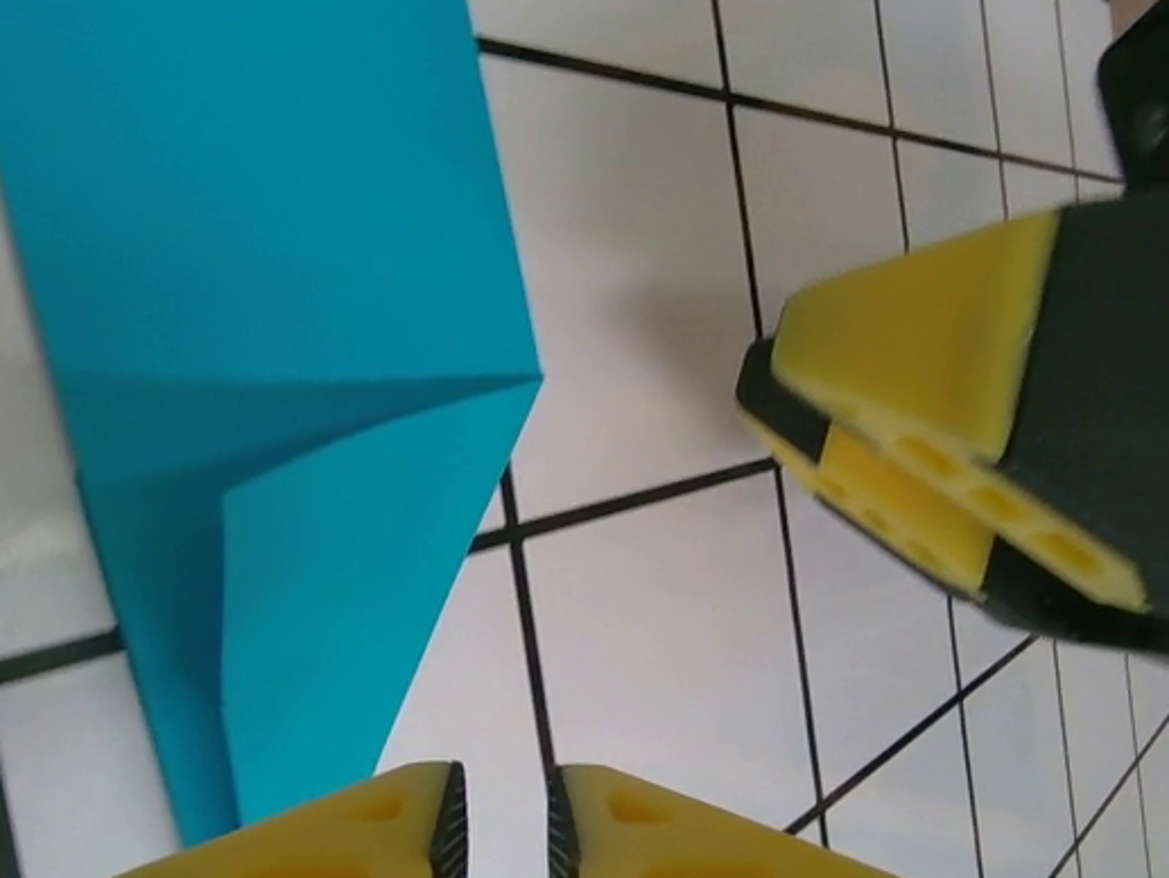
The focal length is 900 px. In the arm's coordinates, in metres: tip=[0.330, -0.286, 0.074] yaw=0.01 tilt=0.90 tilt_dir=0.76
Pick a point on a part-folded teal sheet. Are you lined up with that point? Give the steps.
Part-folded teal sheet: at (236, 121)
Spot straight below the gripper: (231, 724)
Offset right in the image ≈ -0.003 m
Offset up in the image ≈ 0.098 m
Image right, in the arm's axes = (cos(yaw), sin(yaw)) = (cos(0.01), sin(0.01)) = (1.000, 0.010)
Image up, in the arm's axes = (-sin(yaw), cos(yaw)) = (-0.010, 1.000)
Move = offset right × image right + offset up × image up = -0.003 × (1.000, 0.010) + 0.098 × (-0.010, 1.000) = (-0.004, 0.098) m
New position = tip + move = (0.330, -0.286) + (-0.004, 0.098) = (0.326, -0.188) m
Length of the move = √((-0.004)² + 0.098²) = 0.098 m
Lined up (within 0.02 m)? 0.098 ≥ 0.02, so no
